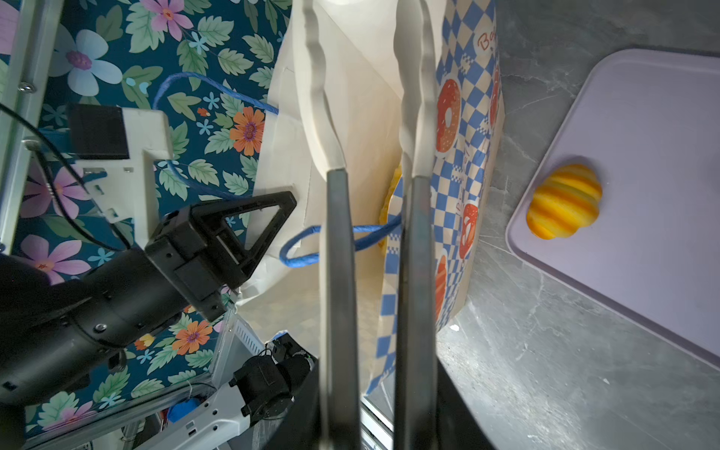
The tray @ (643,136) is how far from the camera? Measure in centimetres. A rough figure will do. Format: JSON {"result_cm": 27}
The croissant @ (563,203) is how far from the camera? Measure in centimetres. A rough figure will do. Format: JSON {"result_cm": 28}
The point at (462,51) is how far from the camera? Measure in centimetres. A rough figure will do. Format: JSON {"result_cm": 17}
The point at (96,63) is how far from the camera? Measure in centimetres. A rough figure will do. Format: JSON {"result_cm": 41}
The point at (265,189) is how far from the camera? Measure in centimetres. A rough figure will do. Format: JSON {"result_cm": 24}
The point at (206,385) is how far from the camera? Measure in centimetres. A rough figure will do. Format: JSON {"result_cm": 74}
